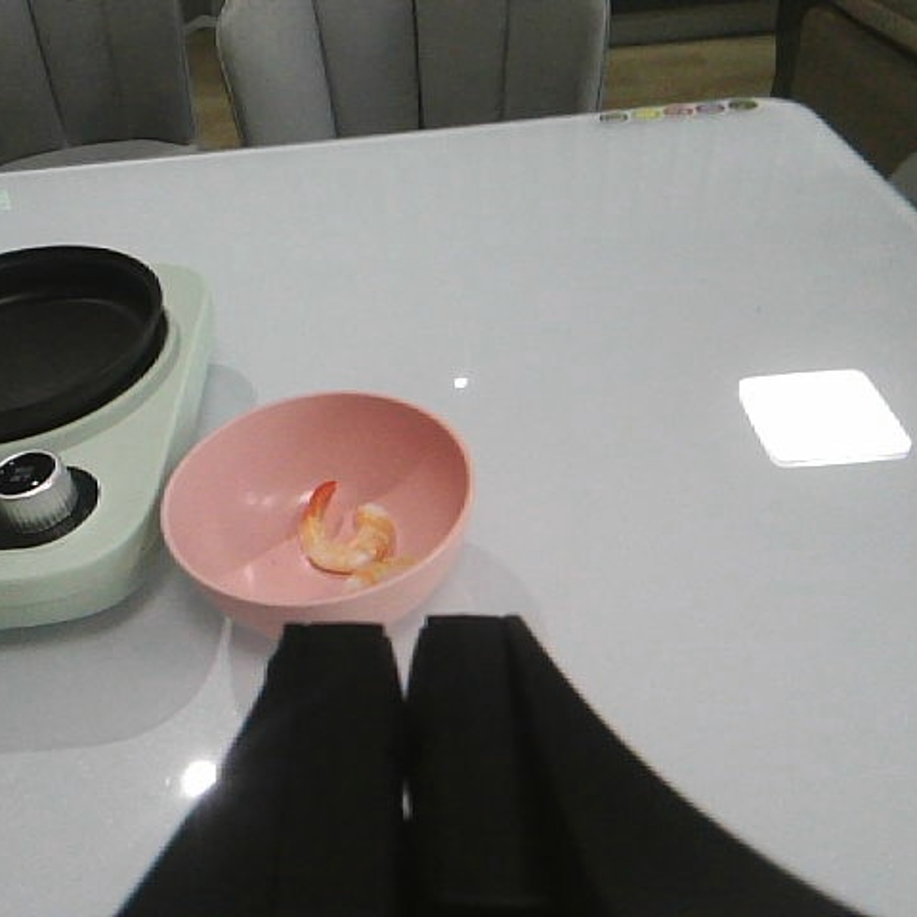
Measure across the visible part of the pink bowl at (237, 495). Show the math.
Physical span ≈ 12.7 cm
Opposite edges: (164, 530), (471, 494)
Span in the image = √((471 - 164)² + (530 - 494)²) = 309 px
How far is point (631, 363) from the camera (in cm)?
54.1
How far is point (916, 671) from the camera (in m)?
0.369
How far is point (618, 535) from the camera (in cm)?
43.9
